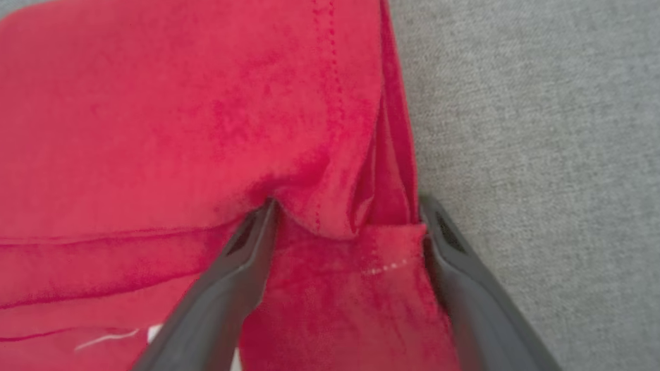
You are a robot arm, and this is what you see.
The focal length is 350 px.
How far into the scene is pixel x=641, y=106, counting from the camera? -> 8.7 centimeters
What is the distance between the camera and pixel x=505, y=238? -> 9.0 centimeters
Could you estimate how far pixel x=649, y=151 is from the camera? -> 8.5 centimeters
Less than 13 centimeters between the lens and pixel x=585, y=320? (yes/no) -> yes
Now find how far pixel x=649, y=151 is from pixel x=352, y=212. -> 8.2 centimeters
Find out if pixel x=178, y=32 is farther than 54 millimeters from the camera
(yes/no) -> yes
